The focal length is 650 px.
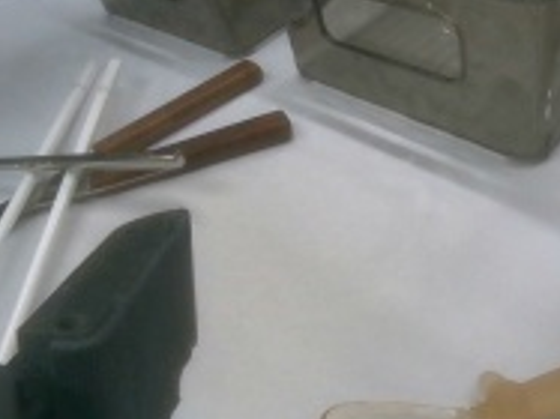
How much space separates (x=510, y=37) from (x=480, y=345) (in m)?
0.112

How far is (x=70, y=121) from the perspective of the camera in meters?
0.376

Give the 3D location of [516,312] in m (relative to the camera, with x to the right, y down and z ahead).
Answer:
(0.082, 0.036, 0.217)

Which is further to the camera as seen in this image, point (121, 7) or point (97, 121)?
point (121, 7)

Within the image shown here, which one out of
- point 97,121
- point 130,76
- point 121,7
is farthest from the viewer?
point 121,7

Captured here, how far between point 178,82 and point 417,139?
15.5cm

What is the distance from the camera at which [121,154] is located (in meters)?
0.321

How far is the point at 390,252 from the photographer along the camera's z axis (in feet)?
0.823

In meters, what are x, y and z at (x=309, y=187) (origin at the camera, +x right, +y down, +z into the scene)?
(0.014, -0.010, 0.289)

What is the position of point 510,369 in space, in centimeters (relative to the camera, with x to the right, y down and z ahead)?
(7.4, 5.2, 20.3)

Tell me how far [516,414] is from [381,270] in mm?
77

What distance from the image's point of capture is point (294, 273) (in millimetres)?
254

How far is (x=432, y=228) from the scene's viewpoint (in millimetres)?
254

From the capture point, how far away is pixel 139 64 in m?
0.408

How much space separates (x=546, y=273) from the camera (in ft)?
0.740

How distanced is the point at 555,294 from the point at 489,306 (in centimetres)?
2.3

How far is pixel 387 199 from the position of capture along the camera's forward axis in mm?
272

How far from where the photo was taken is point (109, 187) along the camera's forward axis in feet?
1.027

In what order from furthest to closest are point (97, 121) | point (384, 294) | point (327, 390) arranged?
point (97, 121) → point (384, 294) → point (327, 390)

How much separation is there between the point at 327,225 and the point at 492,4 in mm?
107

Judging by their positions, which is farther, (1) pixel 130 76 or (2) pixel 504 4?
(1) pixel 130 76

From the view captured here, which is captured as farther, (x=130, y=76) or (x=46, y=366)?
(x=130, y=76)
